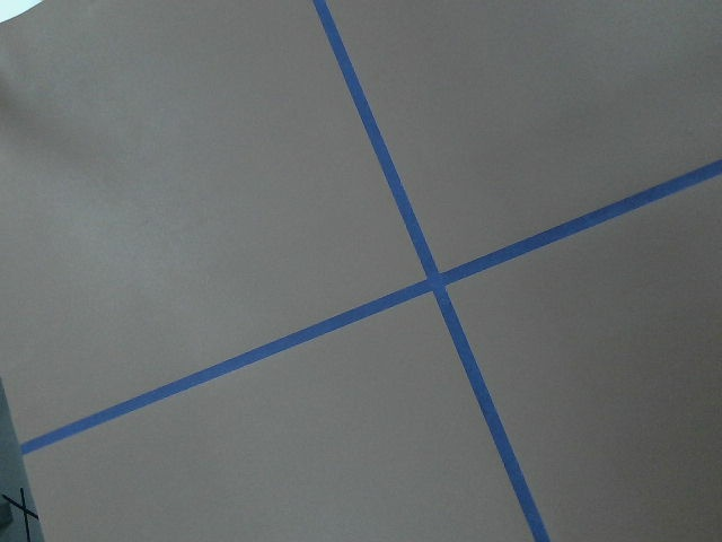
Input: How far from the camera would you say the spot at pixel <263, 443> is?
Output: 41.5 centimeters.
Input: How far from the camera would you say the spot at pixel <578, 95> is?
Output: 38.7 centimeters.
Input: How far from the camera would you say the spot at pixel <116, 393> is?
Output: 44.5 centimeters.
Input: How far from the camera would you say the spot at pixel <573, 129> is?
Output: 38.6 centimeters.
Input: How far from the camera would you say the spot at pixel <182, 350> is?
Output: 43.6 centimeters.
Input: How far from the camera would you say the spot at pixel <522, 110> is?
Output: 39.5 centimeters.
